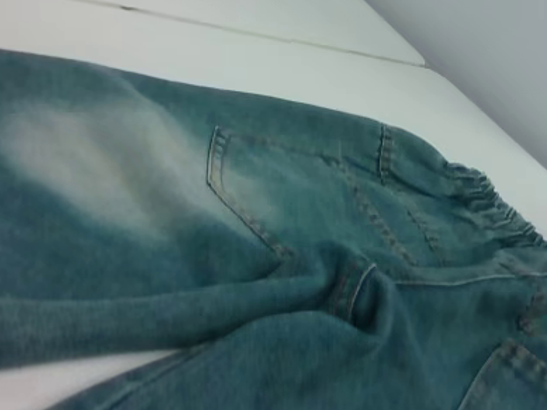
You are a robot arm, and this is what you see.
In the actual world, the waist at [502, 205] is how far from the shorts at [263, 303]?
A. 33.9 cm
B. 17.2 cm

A

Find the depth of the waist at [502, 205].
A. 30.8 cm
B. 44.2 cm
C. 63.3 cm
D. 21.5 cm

C

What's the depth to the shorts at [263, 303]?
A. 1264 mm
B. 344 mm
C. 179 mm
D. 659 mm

B

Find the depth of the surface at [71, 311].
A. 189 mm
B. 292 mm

B

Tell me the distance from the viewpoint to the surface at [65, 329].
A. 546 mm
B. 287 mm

B

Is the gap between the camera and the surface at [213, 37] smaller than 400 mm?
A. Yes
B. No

B

